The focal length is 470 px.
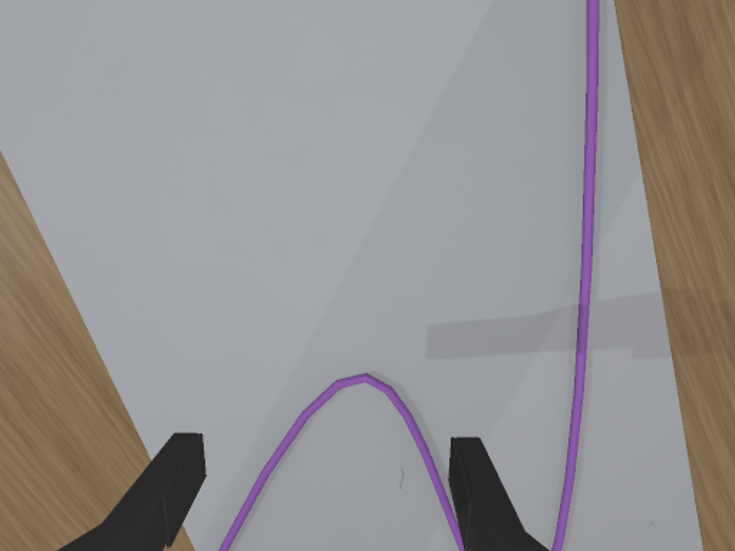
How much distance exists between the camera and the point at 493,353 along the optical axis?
0.176 m

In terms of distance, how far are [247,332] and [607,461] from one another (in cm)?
15.0

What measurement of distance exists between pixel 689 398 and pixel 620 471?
0.129ft

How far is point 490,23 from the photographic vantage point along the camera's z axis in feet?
0.487

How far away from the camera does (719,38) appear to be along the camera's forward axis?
15.2cm

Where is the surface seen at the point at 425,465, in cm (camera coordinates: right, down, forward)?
(2.3, 7.4, 18.4)

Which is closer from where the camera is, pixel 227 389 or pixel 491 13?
pixel 491 13

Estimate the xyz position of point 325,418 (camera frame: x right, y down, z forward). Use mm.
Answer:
(-16, 55, 180)

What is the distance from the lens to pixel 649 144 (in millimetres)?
159

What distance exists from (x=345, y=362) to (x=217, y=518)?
3.35 inches

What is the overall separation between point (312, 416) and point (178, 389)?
51 mm

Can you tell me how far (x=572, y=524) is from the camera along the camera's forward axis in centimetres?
19.5

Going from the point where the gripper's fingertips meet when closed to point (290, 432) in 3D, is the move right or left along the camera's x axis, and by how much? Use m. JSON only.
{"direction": "left", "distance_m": 0.019}

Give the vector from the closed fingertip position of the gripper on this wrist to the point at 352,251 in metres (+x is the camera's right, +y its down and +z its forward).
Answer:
(0.005, -0.054, 0.047)

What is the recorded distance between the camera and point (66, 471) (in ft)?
0.604

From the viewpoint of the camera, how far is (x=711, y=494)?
19.4 centimetres

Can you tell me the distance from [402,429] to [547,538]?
0.263ft

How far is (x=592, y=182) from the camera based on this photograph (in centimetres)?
15.8

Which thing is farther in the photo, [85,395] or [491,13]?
[85,395]

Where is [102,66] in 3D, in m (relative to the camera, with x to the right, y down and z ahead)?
(-0.083, -0.066, 0.149)

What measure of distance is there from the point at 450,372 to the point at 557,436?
52mm

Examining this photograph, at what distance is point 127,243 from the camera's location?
0.533ft

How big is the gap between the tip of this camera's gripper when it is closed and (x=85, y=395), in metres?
0.112
